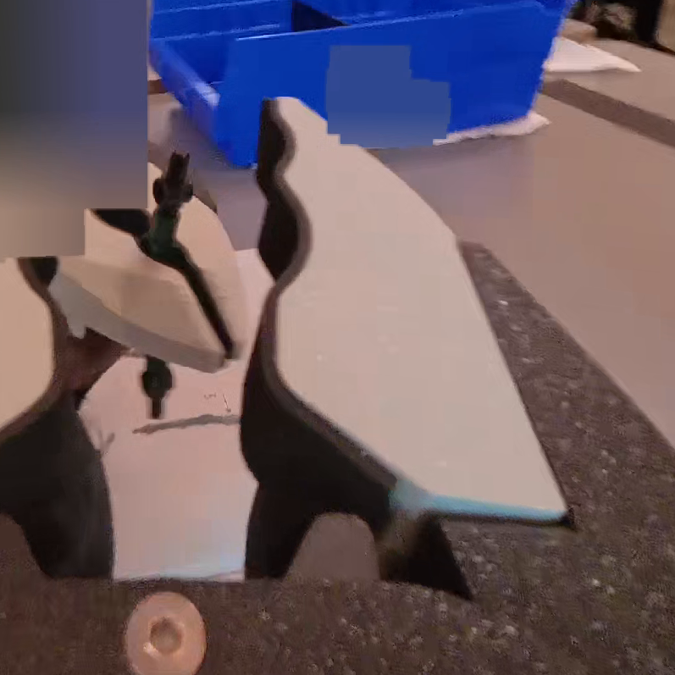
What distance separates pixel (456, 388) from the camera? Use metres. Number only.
0.08
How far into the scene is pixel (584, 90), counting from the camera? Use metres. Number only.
0.67
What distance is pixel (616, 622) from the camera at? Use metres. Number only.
0.07
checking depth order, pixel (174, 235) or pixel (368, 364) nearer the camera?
pixel (368, 364)
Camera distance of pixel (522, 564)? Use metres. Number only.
0.07
